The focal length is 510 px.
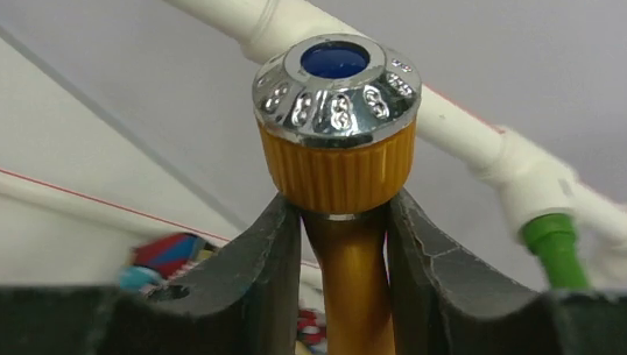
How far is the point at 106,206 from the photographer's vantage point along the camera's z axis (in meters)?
0.559

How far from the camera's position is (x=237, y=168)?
2.242 ft

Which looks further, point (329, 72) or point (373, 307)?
point (373, 307)

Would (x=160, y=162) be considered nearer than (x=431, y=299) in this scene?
No

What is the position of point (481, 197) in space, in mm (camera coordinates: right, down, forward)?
(203, 24, 596)

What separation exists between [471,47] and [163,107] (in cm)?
40.0

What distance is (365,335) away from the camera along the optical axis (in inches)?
5.51

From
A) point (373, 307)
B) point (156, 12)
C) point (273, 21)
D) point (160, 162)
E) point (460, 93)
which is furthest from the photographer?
point (160, 162)

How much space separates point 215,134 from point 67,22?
239 mm

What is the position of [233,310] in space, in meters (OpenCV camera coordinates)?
(-0.009, 0.016, 0.063)

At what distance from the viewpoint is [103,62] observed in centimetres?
67.0

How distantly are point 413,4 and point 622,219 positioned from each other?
1.027ft

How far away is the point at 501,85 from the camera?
0.525 m

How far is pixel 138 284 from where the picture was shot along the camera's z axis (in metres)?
0.504

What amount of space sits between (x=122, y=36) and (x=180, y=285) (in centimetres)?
63.6

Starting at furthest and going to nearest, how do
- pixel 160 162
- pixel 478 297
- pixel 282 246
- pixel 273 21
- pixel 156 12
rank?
pixel 160 162 > pixel 156 12 > pixel 273 21 > pixel 282 246 > pixel 478 297

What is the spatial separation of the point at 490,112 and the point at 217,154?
354 millimetres

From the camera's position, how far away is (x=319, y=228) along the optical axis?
5.10 inches

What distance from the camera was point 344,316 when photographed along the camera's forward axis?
5.46 inches

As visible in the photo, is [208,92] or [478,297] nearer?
[478,297]

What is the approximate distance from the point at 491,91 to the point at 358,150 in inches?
18.54

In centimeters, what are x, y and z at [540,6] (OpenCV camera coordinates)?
(22.7, -17.1, 47.6)

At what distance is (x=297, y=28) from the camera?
0.633 feet
